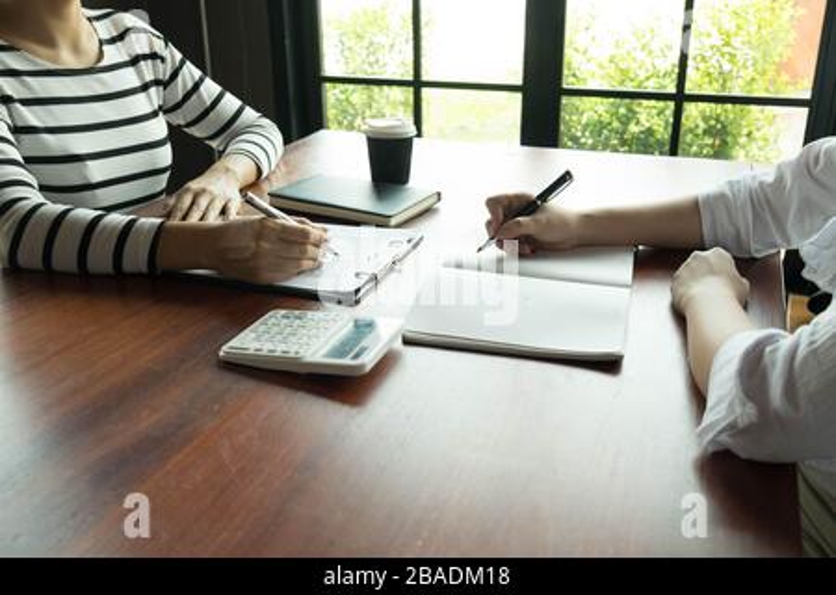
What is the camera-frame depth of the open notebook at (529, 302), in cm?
84.2
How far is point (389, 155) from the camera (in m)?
1.29
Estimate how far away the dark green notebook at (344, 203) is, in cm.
120.3
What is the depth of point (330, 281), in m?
0.96
